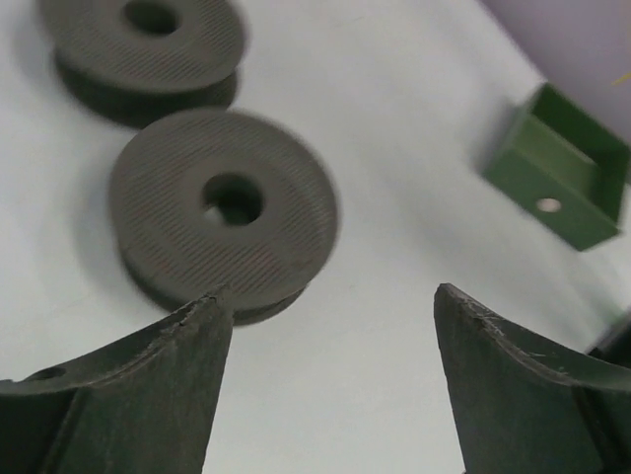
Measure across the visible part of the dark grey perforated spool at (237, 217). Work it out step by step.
Real size ~ 19.1 cm
Endpoints: (110, 185), (334, 242)
Size in pixels = sqrt((334 - 110)**2 + (242 - 185)**2) = 231 px
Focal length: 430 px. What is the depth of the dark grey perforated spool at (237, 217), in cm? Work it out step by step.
Depth = focal length * real size / size in pixels = 430 * 19.1 / 231 = 35.6 cm
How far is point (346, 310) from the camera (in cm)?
43.4
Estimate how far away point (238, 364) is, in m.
0.38
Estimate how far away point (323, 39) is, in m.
0.60
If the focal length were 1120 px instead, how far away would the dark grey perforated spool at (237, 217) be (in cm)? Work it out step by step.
Depth = focal length * real size / size in pixels = 1120 * 19.1 / 231 = 92.6 cm
